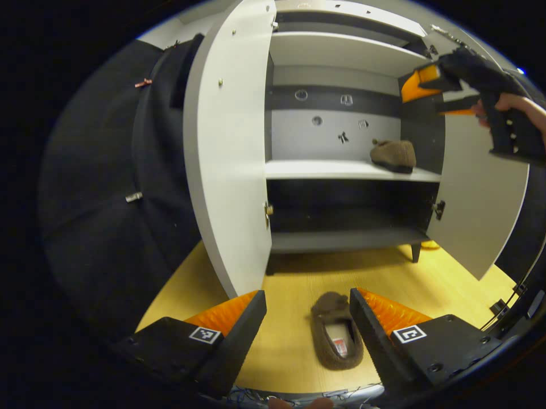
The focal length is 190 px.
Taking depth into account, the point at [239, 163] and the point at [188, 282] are forty-eight centimetres apart.
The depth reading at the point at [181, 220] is ninety-two centimetres.
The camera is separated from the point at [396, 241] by thirty-nine centimetres.
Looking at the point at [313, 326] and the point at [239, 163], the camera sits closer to the point at [239, 163].
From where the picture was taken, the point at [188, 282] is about forty-nine centimetres away.
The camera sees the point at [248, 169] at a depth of twenty-eight centimetres.
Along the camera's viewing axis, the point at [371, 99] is fifty centimetres out.
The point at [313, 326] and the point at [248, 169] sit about thirty-nine centimetres from each other.
